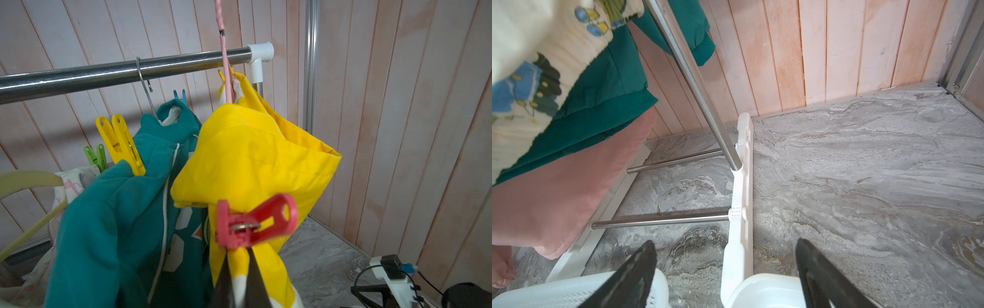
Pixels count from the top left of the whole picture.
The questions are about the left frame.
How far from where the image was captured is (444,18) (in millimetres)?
402

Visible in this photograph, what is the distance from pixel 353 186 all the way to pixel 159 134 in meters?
0.76

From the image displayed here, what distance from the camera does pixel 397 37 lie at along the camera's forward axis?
18.76 inches

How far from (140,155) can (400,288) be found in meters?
0.47

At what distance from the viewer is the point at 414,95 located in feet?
1.57

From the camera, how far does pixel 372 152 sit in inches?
24.10

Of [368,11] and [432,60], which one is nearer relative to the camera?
[432,60]

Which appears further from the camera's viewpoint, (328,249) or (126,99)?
(328,249)

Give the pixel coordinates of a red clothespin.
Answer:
(255, 223)

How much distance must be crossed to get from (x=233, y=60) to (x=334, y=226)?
33.98 inches

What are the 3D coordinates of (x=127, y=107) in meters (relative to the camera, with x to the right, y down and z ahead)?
(-0.307, -0.128, 0.463)

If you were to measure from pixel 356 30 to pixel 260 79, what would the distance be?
0.48 m

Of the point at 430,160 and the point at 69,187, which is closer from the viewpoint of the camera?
the point at 69,187

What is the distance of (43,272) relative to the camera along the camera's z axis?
0.650 feet

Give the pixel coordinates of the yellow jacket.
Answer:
(255, 159)

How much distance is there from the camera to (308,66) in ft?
2.26

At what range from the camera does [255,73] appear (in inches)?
12.04

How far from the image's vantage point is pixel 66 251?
0.10m

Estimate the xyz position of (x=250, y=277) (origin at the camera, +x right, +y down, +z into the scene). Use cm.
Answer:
(0.4, 4.7, 7.2)
